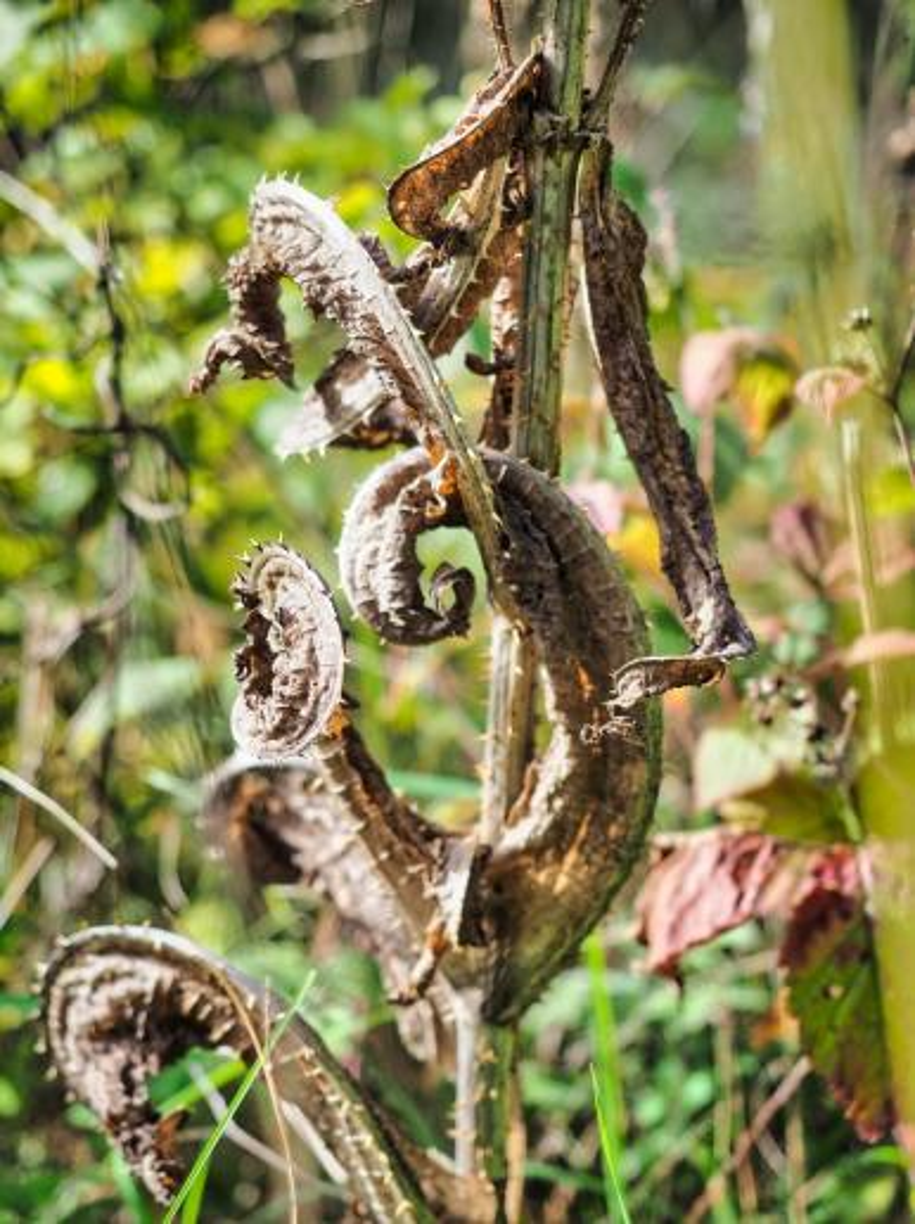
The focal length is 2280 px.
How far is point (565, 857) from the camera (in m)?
0.399
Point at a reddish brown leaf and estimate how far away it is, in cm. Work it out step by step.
Position in the image: (840, 992)
Edges: (821, 857), (864, 1137)
Apparent size = √((864 − 821)² + (1137 − 857)²) = 283 px
True size ≈ 5.7 cm
Distance = focal length × true size / apparent size = 2280 × 5.7 / 283 = 45.9 cm
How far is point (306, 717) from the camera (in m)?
0.365
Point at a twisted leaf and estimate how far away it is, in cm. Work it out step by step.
Position in the image: (653, 444)
Edges: (591, 155), (705, 681)
Apparent size = √((705 − 591)² + (681 − 155)²) = 538 px
True size ≈ 8.9 cm
Distance = focal length × true size / apparent size = 2280 × 8.9 / 538 = 37.7 cm
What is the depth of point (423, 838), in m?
0.407
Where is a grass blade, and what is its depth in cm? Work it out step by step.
Position in the image: (233, 1108)
Edges: (167, 1222), (311, 973)
Apparent size = √((311 − 167)² + (1222 − 973)²) = 288 px
True size ≈ 5.0 cm
Distance = focal length × true size / apparent size = 2280 × 5.0 / 288 = 39.6 cm
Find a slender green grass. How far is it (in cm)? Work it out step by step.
Position in the image: (605, 1075)
Edges: (593, 933), (622, 1220)
Apparent size = √((622 − 593)² + (1220 − 933)²) = 288 px
True size ≈ 6.0 cm
Distance = focal length × true size / apparent size = 2280 × 6.0 / 288 = 47.5 cm
